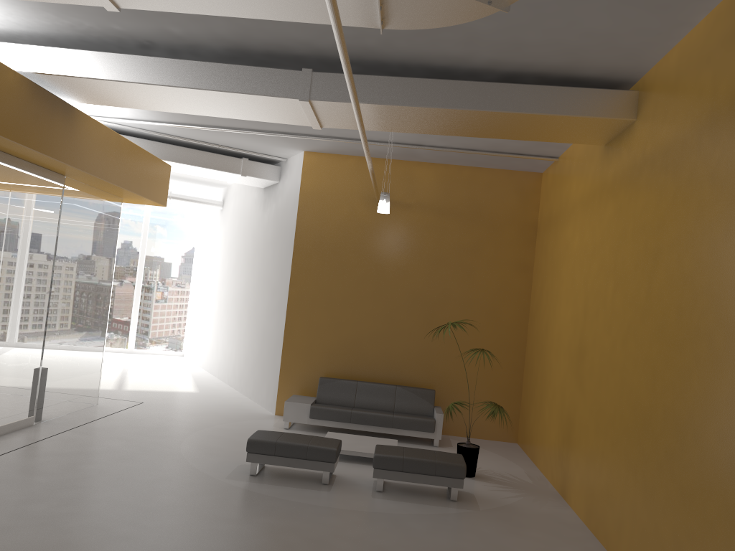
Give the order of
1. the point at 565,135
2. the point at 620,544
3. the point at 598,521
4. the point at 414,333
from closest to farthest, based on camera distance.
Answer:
1. the point at 620,544
2. the point at 598,521
3. the point at 565,135
4. the point at 414,333

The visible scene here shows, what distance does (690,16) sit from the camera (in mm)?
4940

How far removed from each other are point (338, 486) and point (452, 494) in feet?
4.07

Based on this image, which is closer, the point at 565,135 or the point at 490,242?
the point at 565,135

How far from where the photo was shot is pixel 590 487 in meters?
6.50

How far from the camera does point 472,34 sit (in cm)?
564

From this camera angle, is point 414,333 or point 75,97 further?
point 414,333

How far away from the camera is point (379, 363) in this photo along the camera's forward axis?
1062 centimetres

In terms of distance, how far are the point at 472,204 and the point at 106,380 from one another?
7770mm

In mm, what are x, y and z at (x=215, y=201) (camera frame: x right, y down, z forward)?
(-3728, -1824, 15630)

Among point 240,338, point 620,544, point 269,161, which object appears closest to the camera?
point 620,544

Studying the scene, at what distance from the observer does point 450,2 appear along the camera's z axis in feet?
14.1

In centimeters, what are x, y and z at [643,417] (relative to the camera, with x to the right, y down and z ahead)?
(230, 119, 532)

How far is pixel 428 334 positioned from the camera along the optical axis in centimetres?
1060

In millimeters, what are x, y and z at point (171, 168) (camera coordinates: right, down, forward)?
(-3589, -1962, 11638)

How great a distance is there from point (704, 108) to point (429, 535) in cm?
422

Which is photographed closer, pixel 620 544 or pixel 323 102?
pixel 620 544

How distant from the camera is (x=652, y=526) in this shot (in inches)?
194

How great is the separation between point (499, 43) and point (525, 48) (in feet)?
0.83

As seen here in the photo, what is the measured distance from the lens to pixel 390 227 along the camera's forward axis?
10728mm

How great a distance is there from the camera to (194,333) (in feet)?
55.5

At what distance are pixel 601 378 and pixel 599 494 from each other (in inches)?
44.6

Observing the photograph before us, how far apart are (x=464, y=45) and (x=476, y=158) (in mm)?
4339
